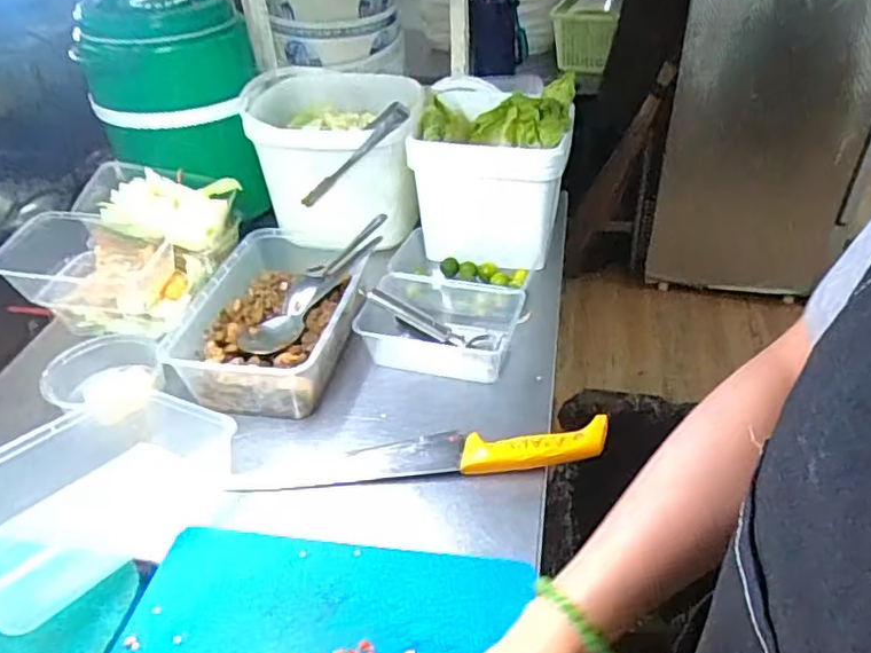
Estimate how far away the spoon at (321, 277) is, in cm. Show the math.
Edge pixels: (386, 215), (251, 354)
Physical size parallel to the image plane ~ 22.0 cm
Size in pixels = sqrt((386 - 251)**2 + (354 - 215)**2) = 194 px
Focal length ~ 680 px
Depth = focal length * physical size / size in pixels = 680 * 22.0 / 194 = 77.1 cm
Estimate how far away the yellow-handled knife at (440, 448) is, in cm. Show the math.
Edge pixels: (228, 482), (607, 438)
Physical size parallel to the image plane ~ 35.9 cm
Size in pixels = sqrt((607 - 228)**2 + (482 - 438)**2) = 382 px
Depth = focal length * physical size / size in pixels = 680 * 35.9 / 382 = 63.9 cm
